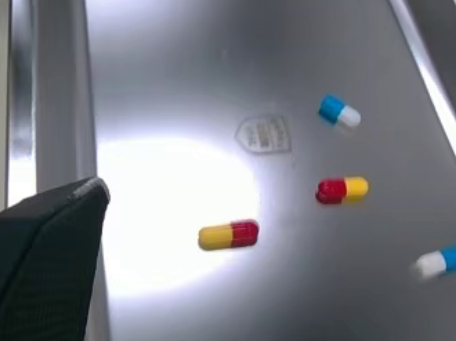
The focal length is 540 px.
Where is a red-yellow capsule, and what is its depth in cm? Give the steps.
Location: (239, 235)
Edges: (200, 238), (257, 232)
Size in the image = √((257 − 200)² + (238 − 232)²) = 57 px
True size ≈ 2.2 cm
Depth = focal length × true size ÷ size in the image = 540 × 2.2 ÷ 57 = 20.8 cm
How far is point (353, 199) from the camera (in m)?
0.22
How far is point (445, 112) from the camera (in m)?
0.24
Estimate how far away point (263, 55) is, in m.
0.25
